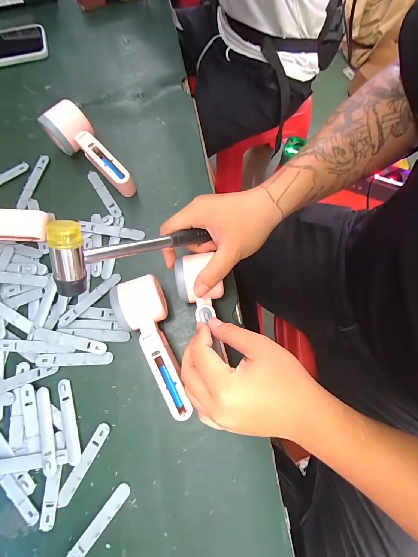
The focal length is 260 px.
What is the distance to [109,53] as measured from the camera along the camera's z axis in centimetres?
46.7

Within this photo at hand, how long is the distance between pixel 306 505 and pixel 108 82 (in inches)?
30.84

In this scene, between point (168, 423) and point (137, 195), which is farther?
point (137, 195)

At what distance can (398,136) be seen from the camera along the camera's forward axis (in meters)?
0.297

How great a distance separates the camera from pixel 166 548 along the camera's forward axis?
0.282 m

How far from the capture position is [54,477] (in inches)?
11.60

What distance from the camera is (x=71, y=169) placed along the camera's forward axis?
1.345ft

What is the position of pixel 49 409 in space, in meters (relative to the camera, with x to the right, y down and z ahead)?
(-0.194, 0.159, 0.318)

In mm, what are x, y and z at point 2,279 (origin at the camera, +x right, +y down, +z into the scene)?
(-276, 1, 349)

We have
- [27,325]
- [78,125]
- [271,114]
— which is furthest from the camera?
[271,114]

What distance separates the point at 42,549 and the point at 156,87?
2.087 ft

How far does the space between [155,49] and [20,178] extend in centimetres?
31.1

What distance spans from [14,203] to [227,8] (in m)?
0.551

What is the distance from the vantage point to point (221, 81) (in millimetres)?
561

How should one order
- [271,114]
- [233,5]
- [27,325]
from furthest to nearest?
[271,114] → [233,5] → [27,325]

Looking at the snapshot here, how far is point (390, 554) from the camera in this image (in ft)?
1.198

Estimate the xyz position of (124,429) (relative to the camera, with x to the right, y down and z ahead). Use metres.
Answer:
(-0.101, 0.180, 0.313)

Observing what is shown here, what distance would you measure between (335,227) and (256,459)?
0.367 m

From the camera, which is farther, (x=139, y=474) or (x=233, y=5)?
(x=233, y=5)

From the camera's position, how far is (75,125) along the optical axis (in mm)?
376

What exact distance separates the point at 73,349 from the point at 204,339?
0.185 meters

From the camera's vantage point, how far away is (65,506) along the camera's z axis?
11.55 inches

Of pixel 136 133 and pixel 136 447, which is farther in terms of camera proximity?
pixel 136 133
